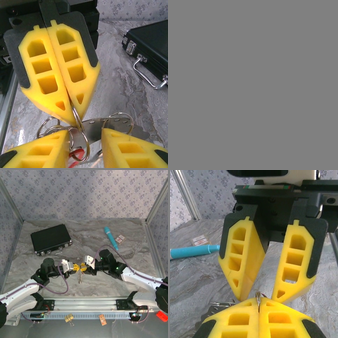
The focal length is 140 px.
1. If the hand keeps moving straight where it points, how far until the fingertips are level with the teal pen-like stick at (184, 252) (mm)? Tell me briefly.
350 millimeters ahead.
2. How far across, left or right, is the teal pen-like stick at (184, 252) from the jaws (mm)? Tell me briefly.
For the teal pen-like stick at (184, 252): 249 millimeters to the left.
